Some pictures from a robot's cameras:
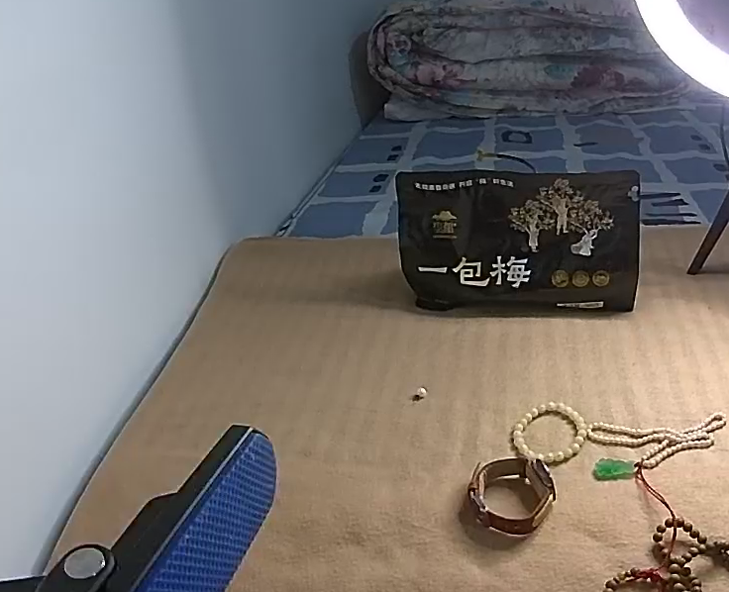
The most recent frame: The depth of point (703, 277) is 59.0cm.
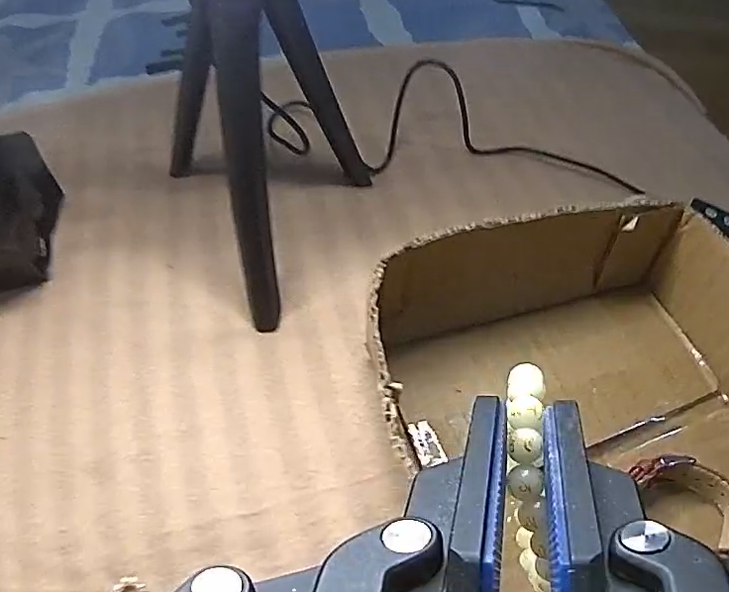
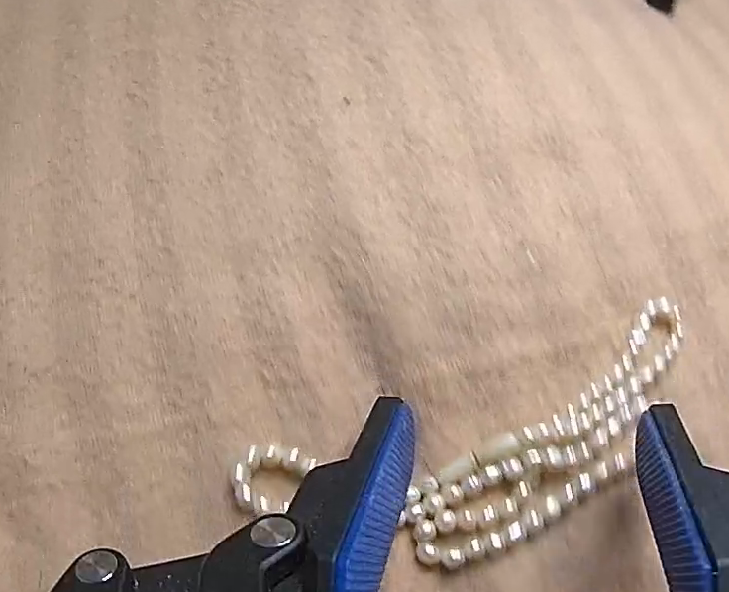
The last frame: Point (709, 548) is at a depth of 6.8cm.
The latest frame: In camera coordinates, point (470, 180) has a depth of 14.8cm.
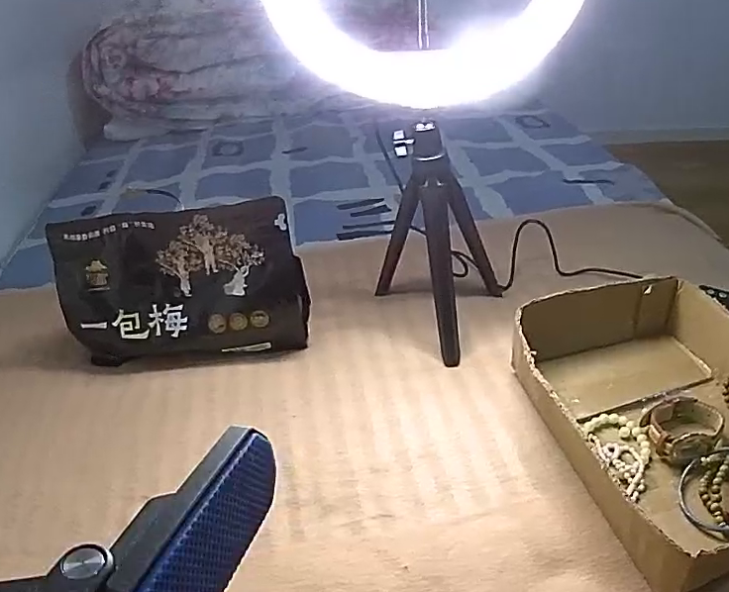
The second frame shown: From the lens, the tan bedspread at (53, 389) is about 27.0cm away.
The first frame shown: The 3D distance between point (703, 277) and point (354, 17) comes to 97.1cm.
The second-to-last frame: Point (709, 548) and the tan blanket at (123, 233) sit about 12.8cm from each other.
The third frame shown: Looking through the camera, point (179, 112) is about 14.4cm away.
